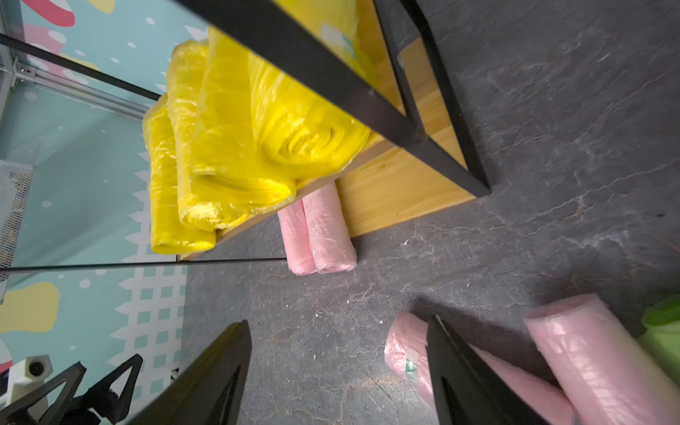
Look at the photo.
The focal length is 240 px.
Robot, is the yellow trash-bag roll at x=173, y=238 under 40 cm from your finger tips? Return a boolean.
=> true
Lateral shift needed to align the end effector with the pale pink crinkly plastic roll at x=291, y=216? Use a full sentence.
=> The sideways correction needed to align the end effector with the pale pink crinkly plastic roll at x=291, y=216 is 6.3 cm to the left.
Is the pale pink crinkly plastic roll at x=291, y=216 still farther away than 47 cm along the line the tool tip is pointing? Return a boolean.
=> false
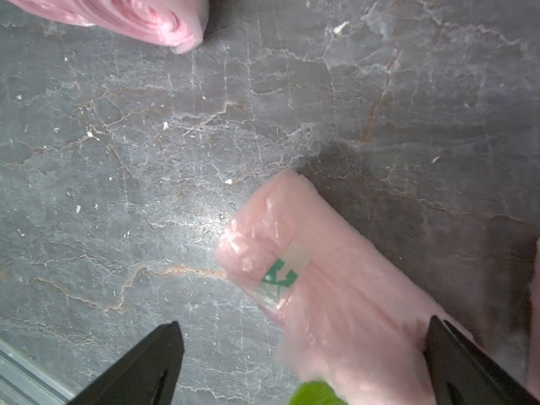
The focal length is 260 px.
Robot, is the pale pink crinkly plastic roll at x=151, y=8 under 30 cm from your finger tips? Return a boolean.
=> true
